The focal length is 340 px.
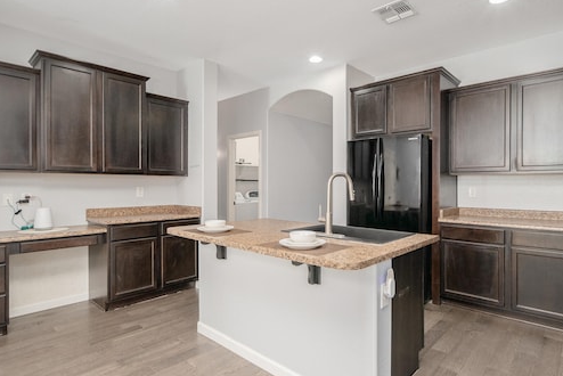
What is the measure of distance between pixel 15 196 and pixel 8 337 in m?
1.30

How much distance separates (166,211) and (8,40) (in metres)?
2.22

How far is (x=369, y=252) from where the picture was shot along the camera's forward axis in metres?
1.57

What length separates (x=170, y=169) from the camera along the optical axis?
4.17 m

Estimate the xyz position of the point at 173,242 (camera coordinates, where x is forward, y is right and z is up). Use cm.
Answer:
(388, -119, -61)

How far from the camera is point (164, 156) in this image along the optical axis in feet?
13.6

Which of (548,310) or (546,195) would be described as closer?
(548,310)

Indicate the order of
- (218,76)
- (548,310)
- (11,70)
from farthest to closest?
(218,76), (11,70), (548,310)

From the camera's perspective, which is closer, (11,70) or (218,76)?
(11,70)

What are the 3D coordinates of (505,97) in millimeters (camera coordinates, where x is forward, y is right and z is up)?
(3182, 2159, 869)

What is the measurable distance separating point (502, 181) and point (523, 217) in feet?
1.38

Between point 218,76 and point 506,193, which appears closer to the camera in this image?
point 506,193

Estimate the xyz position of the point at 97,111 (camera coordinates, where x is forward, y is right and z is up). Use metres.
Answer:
(3.58, -1.81, 0.75)

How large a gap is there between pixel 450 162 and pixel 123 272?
3567mm

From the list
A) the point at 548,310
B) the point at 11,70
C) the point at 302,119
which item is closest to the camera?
the point at 548,310

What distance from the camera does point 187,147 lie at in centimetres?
435

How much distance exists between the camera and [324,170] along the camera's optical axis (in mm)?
6649

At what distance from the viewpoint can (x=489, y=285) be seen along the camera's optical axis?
117 inches

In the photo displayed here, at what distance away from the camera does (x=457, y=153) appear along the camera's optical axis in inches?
137

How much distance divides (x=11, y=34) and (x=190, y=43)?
160 centimetres

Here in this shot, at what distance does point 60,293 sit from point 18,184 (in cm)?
116

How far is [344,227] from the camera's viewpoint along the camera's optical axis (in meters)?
2.45

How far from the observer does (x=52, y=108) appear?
10.9ft
